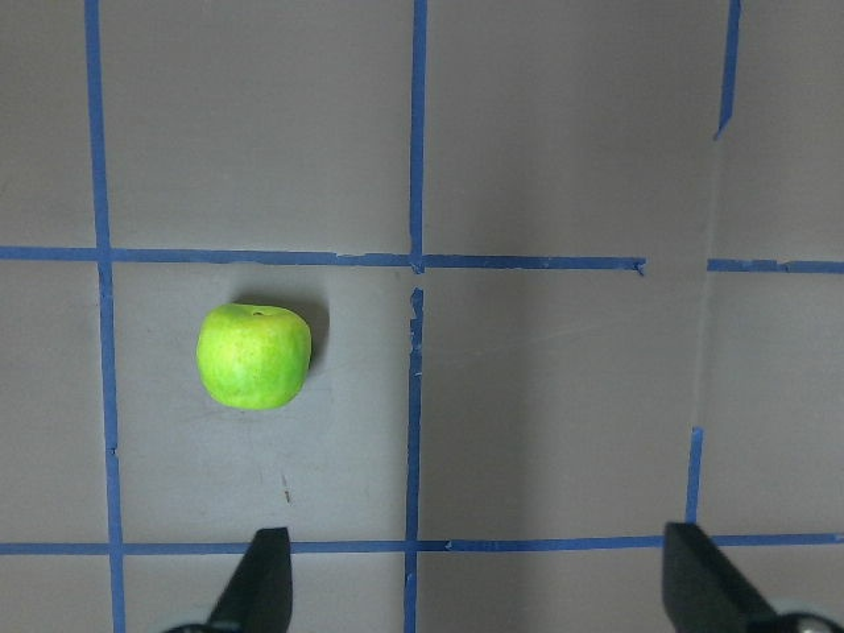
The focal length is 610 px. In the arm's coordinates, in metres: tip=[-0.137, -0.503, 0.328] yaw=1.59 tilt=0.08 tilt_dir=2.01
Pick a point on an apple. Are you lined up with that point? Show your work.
Apple: at (253, 348)
Where the gripper would land: (414, 357)
Error right in the picture ≈ -0.111 m
Error up in the picture ≈ 0.021 m
Picture right, in the arm's axes = (cos(yaw), sin(yaw)) = (cos(1.59), sin(1.59)) = (-0.019, 1.000)
Picture up, in the arm's axes = (-sin(yaw), cos(yaw)) = (-1.000, -0.019)
Move = error right × picture right + error up × picture up = -0.111 × (-0.019, 1.000) + 0.021 × (-1.000, -0.019) = (-0.019, -0.111) m
Target = tip + move = (-0.137, -0.503) + (-0.019, -0.111) = (-0.156, -0.614) m
Length of the move = √((-0.019)² + (-0.111)²) = 0.113 m
Lined up (within 0.02 m)? 0.113 ≥ 0.02, so no
